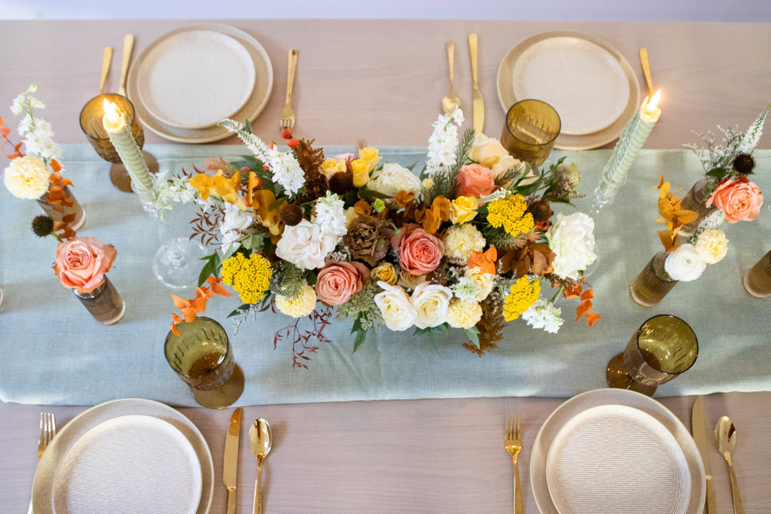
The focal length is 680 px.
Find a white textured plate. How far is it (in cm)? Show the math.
Position in the image: (573, 85)
Opposite edges: (507, 54), (633, 113)
Size in the image = √((633 − 507)² + (113 − 54)²) = 139 px
Real size ≈ 27.7 cm
Depth = focal length × real size ÷ size in the image = 680 × 27.7 ÷ 139 = 135.5 cm
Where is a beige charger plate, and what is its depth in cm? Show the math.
Position in the image: (214, 129)
Opposite edges: (135, 109), (271, 66)
Size in the image = √((271 − 135)² + (109 − 66)²) = 143 px
Real size ≈ 27.7 cm
Depth = focal length × real size ÷ size in the image = 680 × 27.7 ÷ 143 = 131.7 cm
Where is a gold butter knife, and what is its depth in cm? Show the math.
Position in the image: (476, 88)
Opposite edges: (472, 34), (479, 133)
Size in the image = √((479 − 472)² + (133 − 34)²) = 99 px
Real size ≈ 19.6 cm
Depth = focal length × real size ÷ size in the image = 680 × 19.6 ÷ 99 = 134.6 cm
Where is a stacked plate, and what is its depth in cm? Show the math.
Position in the image: (199, 82)
Opposite edges: (131, 100), (269, 63)
Size in the image = √((269 − 131)² + (100 − 63)²) = 143 px
Real size ≈ 28.2 cm
Depth = focal length × real size ÷ size in the image = 680 × 28.2 ÷ 143 = 134.1 cm
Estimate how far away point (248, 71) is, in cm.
134.5
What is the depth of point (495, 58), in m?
1.397
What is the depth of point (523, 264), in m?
1.012
